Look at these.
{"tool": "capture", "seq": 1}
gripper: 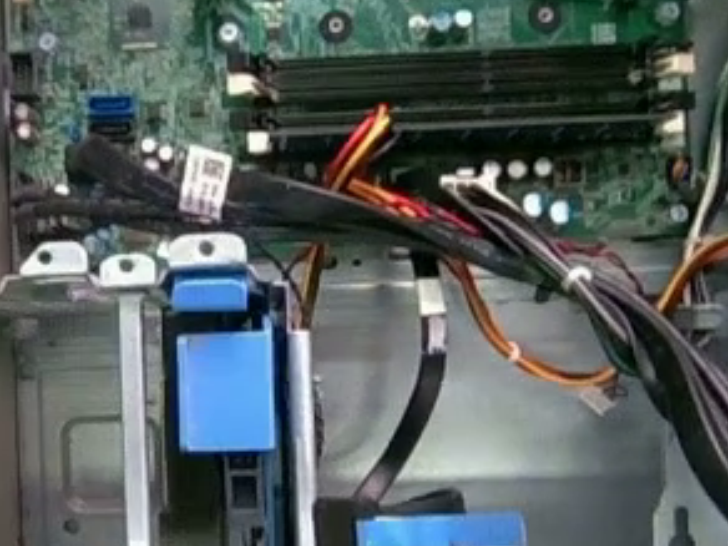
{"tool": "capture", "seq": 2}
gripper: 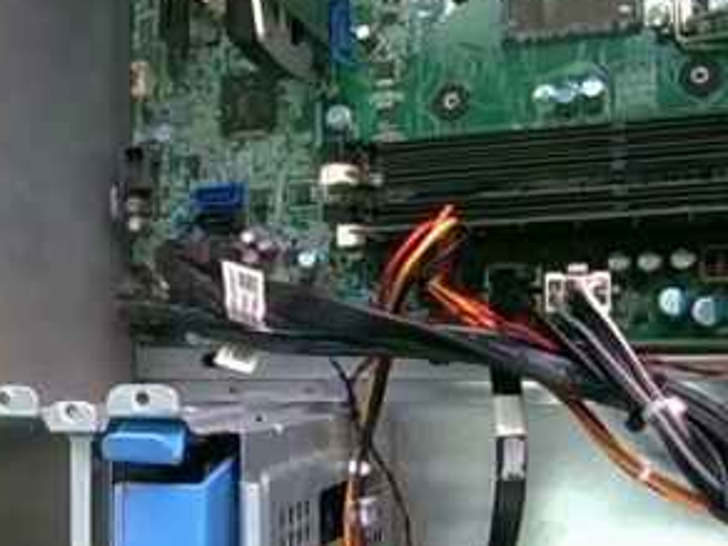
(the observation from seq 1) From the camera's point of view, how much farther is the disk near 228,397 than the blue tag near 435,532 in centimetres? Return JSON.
{"answer_cm": 3.0}
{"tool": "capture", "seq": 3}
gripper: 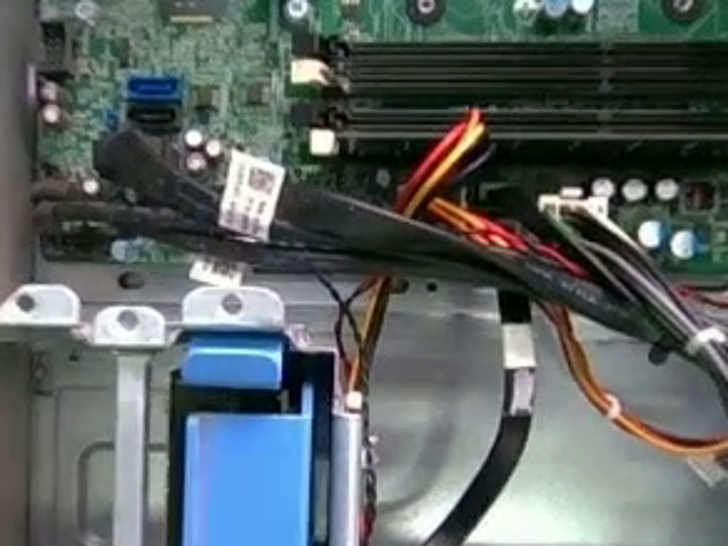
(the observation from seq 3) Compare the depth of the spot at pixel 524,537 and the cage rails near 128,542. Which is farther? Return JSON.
{"answer": "spot at pixel 524,537"}
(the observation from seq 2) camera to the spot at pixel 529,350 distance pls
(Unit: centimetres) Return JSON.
{"answer_cm": 27.4}
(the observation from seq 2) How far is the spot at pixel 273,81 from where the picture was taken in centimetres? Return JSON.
{"answer_cm": 35.8}
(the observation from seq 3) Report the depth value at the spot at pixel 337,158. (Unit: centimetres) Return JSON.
{"answer_cm": 30.6}
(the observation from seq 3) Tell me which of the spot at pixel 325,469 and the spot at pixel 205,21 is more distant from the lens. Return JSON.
{"answer": "spot at pixel 205,21"}
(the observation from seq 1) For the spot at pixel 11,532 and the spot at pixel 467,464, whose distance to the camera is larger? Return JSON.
{"answer": "spot at pixel 467,464"}
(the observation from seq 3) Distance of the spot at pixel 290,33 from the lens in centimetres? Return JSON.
{"answer_cm": 31.1}
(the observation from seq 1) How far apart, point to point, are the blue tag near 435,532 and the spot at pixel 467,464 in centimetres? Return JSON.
{"answer_cm": 19.6}
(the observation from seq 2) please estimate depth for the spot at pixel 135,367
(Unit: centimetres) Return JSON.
{"answer_cm": 36.9}
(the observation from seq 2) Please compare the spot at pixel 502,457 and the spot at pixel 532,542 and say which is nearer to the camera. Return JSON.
{"answer": "spot at pixel 502,457"}
